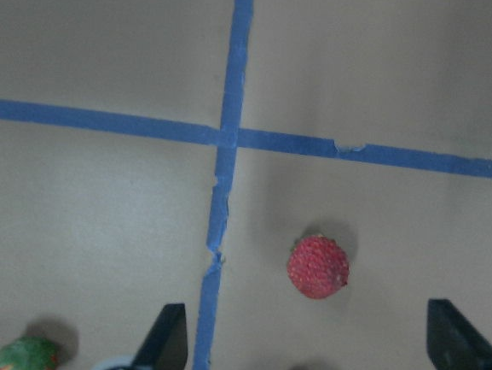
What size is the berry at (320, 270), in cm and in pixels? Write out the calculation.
Actual size ≈ 2.9 cm
Opposite edges: (300, 241), (335, 292)
Size in pixels = sqrt((335 - 300)^2 + (292 - 241)^2) = 62 px
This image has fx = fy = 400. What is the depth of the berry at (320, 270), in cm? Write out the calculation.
Distance = focal length * actual size / size in pixels = 400 * 2.9 / 62 = 18.7 cm
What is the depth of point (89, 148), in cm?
19.8
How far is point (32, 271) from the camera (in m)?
0.212
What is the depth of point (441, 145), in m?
0.203
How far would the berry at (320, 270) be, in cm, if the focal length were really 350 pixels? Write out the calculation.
Distance = focal length * actual size / size in pixels = 350 * 2.9 / 62 = 16.4 cm
